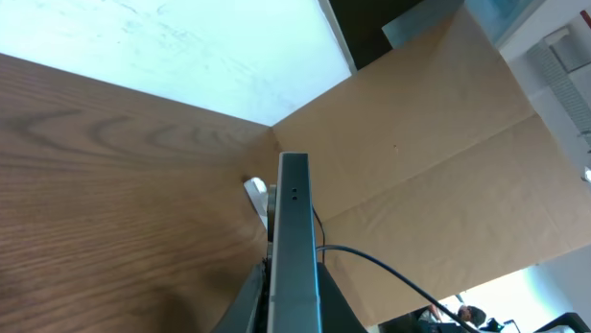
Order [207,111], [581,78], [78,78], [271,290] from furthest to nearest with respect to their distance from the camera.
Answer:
[581,78] > [207,111] > [78,78] > [271,290]

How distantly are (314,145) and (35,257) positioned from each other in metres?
0.94

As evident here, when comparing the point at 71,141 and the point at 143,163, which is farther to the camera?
the point at 143,163

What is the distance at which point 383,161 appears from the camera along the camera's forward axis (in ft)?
3.52

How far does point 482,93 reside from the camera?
0.96 m

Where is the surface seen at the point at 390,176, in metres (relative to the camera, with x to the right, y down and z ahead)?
(0.326, 0.033, 1.062)

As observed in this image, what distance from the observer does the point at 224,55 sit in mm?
619

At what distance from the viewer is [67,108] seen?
422mm

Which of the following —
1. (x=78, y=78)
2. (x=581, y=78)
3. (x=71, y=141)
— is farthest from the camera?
(x=581, y=78)

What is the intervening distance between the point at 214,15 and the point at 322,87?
0.64 m

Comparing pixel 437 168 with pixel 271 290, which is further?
pixel 437 168

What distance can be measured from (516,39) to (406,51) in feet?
6.15

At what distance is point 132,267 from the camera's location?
1.262ft

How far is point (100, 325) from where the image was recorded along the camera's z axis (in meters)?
0.32

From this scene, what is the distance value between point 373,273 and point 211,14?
3.054 feet

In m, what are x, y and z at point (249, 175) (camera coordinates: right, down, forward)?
(-0.123, 0.023, 0.845)

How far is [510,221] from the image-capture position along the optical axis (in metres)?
0.93

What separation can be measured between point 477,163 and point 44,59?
3.506 ft

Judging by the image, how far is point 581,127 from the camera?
265.4 cm

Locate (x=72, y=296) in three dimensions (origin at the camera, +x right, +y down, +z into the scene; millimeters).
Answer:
(-223, 129, 309)

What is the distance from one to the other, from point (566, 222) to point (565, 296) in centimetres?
241.6

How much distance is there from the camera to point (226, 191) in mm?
689

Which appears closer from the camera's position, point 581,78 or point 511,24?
point 511,24
